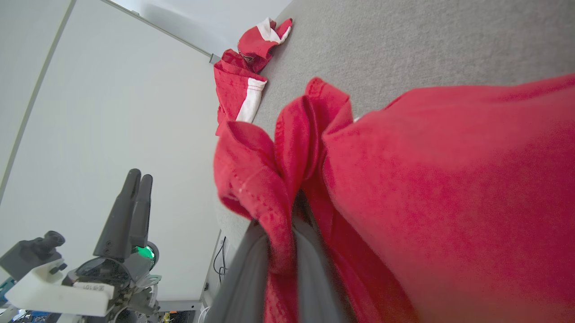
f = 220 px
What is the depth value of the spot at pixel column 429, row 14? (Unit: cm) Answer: ~12.8 cm
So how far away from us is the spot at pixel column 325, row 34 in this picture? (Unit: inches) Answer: ~9.5 in
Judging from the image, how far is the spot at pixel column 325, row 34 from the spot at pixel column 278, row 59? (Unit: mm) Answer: ~121 mm
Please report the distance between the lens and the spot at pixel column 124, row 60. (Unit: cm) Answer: ~72.8 cm
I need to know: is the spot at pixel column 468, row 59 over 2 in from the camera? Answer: yes
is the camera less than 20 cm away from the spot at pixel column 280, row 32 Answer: no
